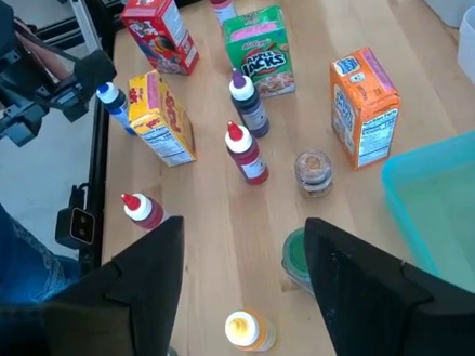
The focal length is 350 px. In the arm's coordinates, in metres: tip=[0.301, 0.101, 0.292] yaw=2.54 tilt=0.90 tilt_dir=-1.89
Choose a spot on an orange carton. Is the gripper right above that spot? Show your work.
Orange carton: pixel (364, 92)
Spot straight below the gripper: (321, 323)
Gap right in the picture ~ 0.072 m
Gap up in the picture ~ 0.187 m
Picture right, in the arm's axes = (cos(yaw), sin(yaw)) = (cos(2.54), sin(2.54)) = (-0.824, 0.566)
Picture up, in the arm's axes = (-sin(yaw), cos(yaw)) = (-0.566, -0.824)
Move = gap right * picture right + gap up * picture up = 0.072 * (-0.824, 0.566) + 0.187 * (-0.566, -0.824) = (-0.165, -0.113) m
New position = tip + move = (0.301, 0.101) + (-0.165, -0.113) = (0.136, -0.012) m
Distance to move = sqrt((-0.165)**2 + (-0.113)**2) = 0.200 m
Lined up (within 0.02 m)? 0.200 >= 0.02, so no
